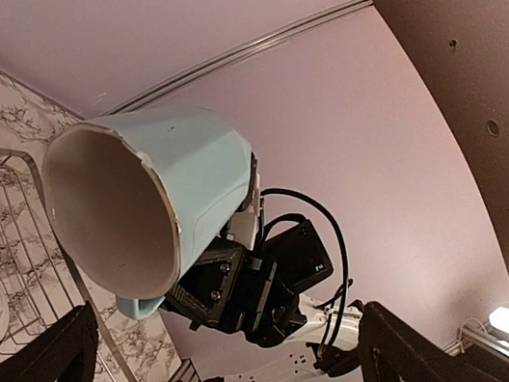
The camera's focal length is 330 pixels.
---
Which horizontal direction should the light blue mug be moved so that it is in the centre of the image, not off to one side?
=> right
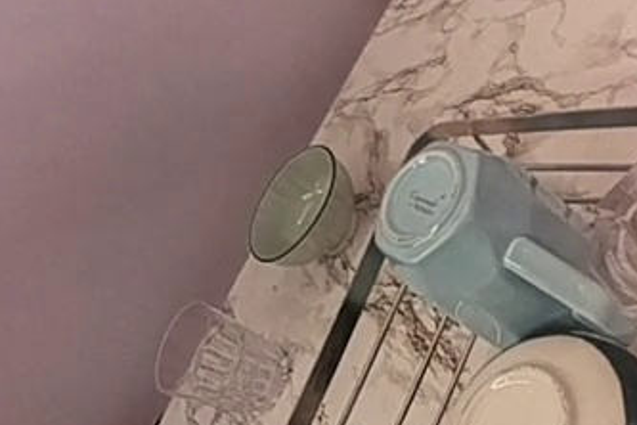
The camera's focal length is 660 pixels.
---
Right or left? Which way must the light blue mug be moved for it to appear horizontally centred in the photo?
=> left
